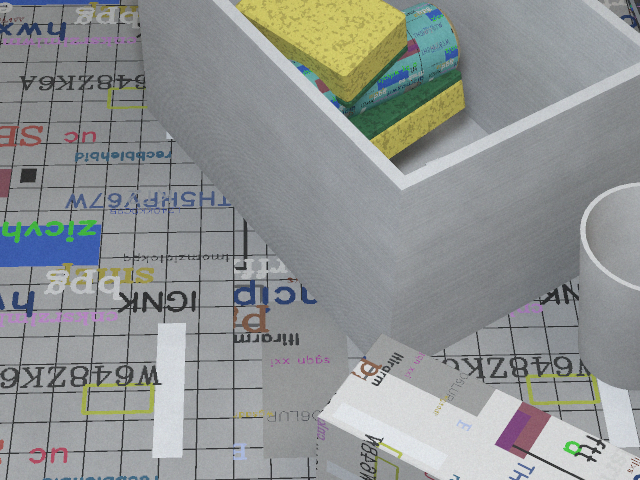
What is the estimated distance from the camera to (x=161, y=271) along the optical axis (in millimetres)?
1014

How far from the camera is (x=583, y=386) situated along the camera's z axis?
955 mm

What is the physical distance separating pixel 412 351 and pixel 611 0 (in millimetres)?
458

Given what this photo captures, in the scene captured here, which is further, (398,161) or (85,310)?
(398,161)

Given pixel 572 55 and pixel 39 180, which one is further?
pixel 39 180

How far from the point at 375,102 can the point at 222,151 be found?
0.110 metres

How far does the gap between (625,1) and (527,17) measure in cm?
24.4

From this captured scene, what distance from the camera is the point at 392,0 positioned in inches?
44.97

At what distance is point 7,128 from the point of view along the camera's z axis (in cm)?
110.6

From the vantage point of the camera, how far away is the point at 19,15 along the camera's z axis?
1.193 m

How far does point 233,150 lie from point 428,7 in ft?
0.536

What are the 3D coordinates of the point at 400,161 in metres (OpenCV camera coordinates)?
(0.057, -0.056, 1.085)

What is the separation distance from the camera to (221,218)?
1048 millimetres

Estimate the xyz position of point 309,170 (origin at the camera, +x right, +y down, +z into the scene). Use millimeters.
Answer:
(-6, -42, 923)

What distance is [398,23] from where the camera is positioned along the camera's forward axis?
38.21 inches

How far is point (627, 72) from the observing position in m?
0.900

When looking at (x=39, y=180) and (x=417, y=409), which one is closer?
(x=417, y=409)

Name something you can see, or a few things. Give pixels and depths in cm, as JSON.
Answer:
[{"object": "sponge", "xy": [334, 39], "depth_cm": 96.6}]
